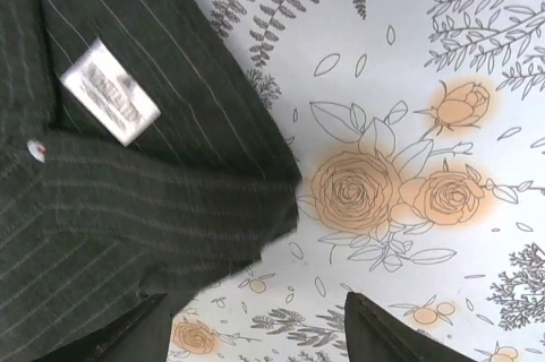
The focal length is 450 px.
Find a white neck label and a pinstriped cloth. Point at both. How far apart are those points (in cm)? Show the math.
White neck label: pixel (98, 79), depth ≈ 19.0 cm
Pinstriped cloth: pixel (62, 241), depth ≈ 23.1 cm
Offset across the image ≈ 7.7 cm
Depth offset = 23.1 - 19.0 = 4.1 cm
Distance = √(offset across the image² + depth offset²) = √(7.7² + 4.1²) = 8.7 cm
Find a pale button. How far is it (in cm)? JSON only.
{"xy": [37, 149], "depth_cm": 21.2}
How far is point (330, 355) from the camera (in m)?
0.260
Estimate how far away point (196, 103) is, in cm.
18.6
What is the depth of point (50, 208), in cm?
22.4
